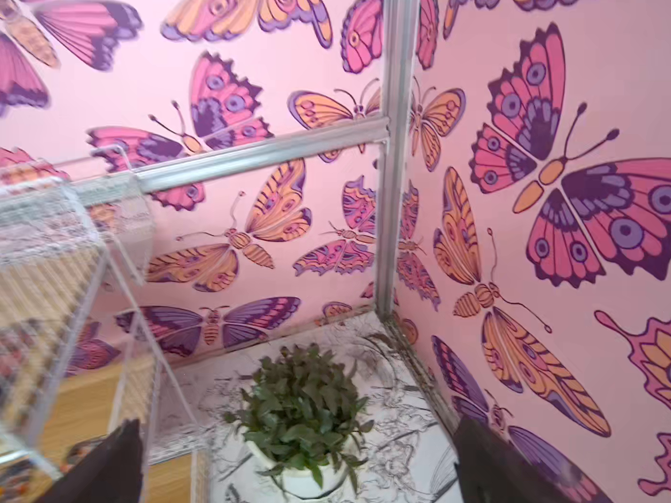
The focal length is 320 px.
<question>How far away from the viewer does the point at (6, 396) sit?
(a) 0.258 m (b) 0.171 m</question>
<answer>(b) 0.171 m</answer>
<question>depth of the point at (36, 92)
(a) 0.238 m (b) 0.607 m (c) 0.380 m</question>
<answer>(c) 0.380 m</answer>
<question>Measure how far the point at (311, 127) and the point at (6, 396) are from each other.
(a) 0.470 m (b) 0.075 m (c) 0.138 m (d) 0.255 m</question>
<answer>(a) 0.470 m</answer>
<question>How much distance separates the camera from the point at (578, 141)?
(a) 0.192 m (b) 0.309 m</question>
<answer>(b) 0.309 m</answer>
